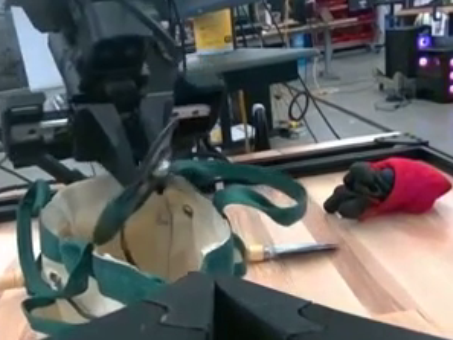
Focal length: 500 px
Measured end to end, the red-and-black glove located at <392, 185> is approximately 12.6 centimeters.
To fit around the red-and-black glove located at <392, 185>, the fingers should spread 6.4 centimeters.
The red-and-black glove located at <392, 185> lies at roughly 57.2 centimeters from the camera.
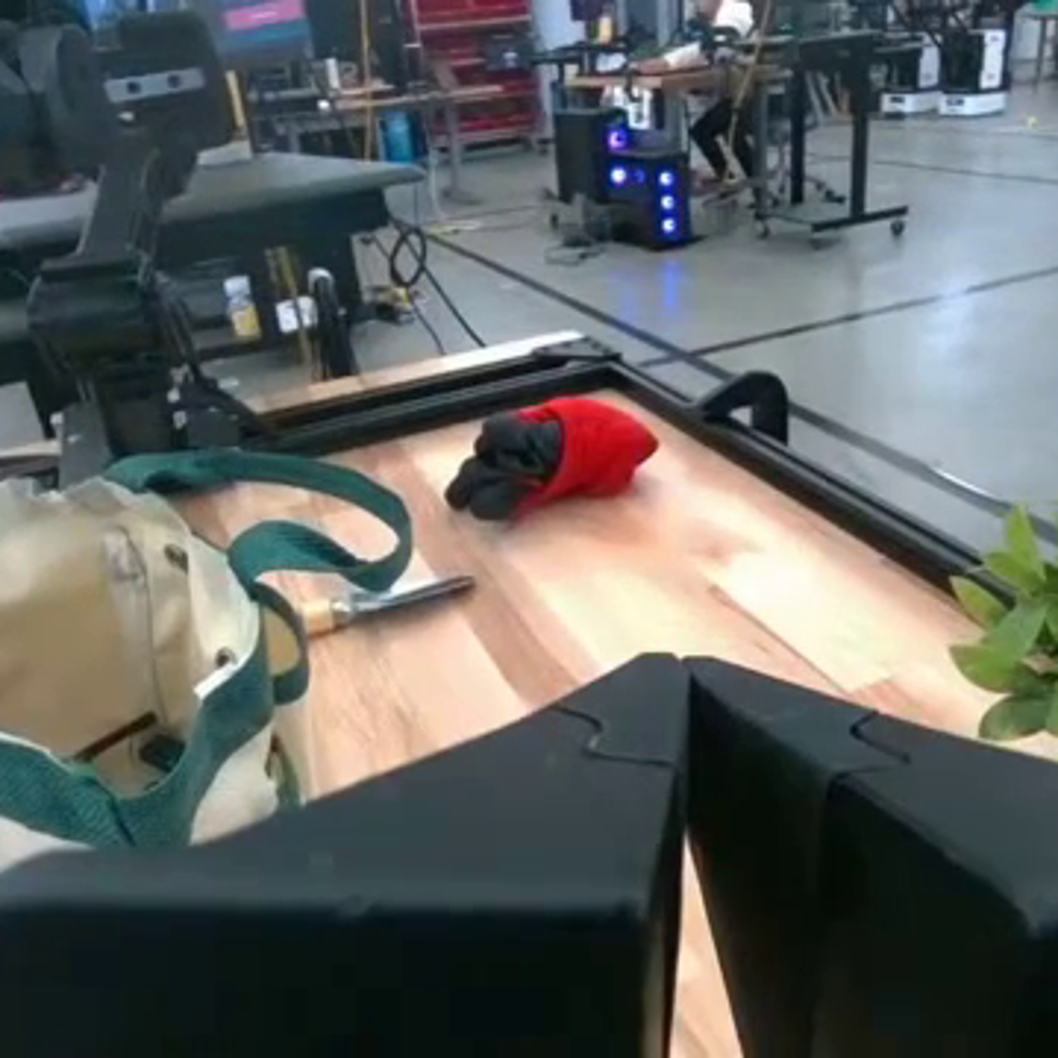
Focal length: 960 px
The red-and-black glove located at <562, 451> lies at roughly 60.7 centimeters from the camera.
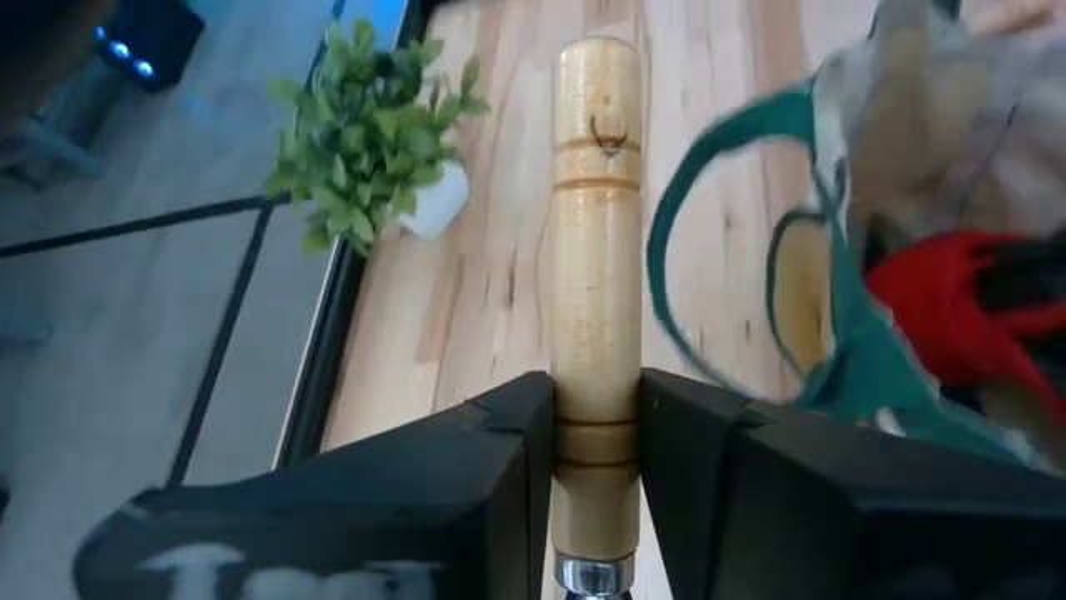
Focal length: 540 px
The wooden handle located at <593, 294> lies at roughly 9.7 centimeters from the camera.
